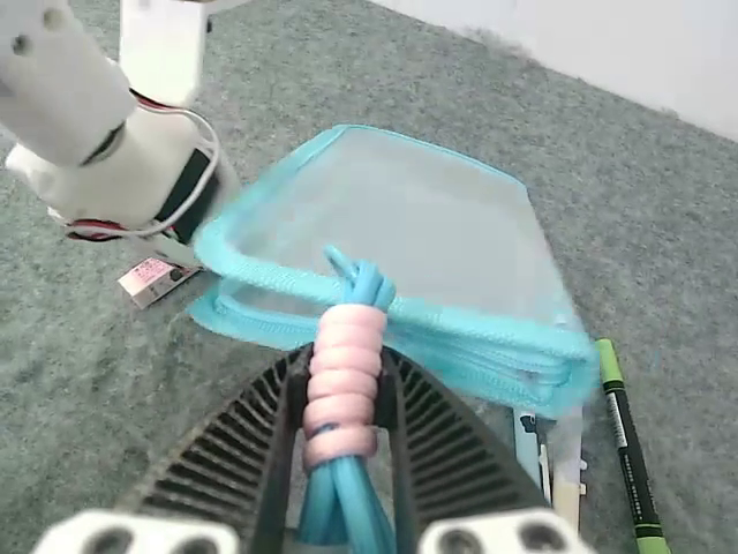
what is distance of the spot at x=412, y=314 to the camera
16.2 centimetres
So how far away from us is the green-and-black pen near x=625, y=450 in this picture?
25.4 centimetres
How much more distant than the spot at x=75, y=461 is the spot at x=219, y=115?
14.3 centimetres
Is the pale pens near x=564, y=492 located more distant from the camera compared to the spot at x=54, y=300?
nope
